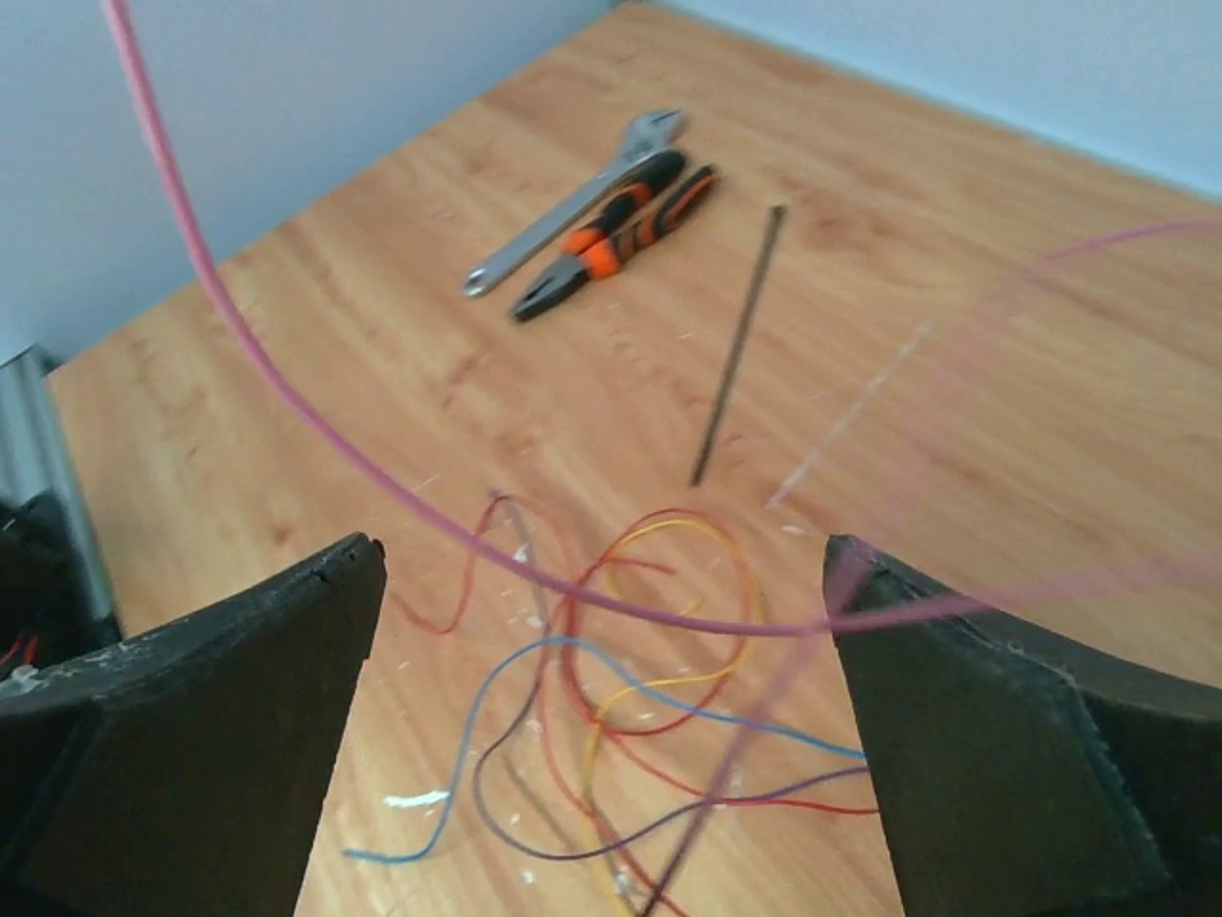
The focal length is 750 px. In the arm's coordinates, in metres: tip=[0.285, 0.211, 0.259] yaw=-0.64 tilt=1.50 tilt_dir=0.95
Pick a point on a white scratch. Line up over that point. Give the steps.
White scratch: pixel (888, 371)
Where the gripper would land: (708, 802)
Offset right in the picture ≈ 0.131 m
Offset up in the picture ≈ 0.236 m
Picture right, in the arm's axes = (cos(yaw), sin(yaw)) = (cos(-0.64), sin(-0.64)) = (0.802, -0.597)
Picture up, in the arm's axes = (-sin(yaw), cos(yaw)) = (0.597, 0.802)
Move = offset right × picture right + offset up × picture up = 0.131 × (0.802, -0.597) + 0.236 × (0.597, 0.802) = (0.246, 0.111) m
New position = tip + move = (0.285, 0.211) + (0.246, 0.111) = (0.531, 0.322) m
Distance to move = √(0.246² + 0.111²) = 0.270 m
Lined up already (within 0.02 m)? 0.270 ≥ 0.02, so no
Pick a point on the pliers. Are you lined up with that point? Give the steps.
Pliers: pixel (596, 249)
Where the gripper would land: (708, 802)
Offset right in the picture ≈ -0.049 m
Offset up in the picture ≈ 0.375 m
Picture right, in the arm's axes = (cos(yaw), sin(yaw)) = (cos(-0.64), sin(-0.64)) = (0.802, -0.597)
Picture up, in the arm's axes = (-sin(yaw), cos(yaw)) = (0.597, 0.802)
Move = offset right × picture right + offset up × picture up = -0.049 × (0.802, -0.597) + 0.375 × (0.597, 0.802) = (0.185, 0.330) m
New position = tip + move = (0.285, 0.211) + (0.185, 0.330) = (0.470, 0.541) m
Distance to move = √(0.185² + 0.330²) = 0.378 m
Lined up (within 0.02 m)? 0.378 ≥ 0.02, so no
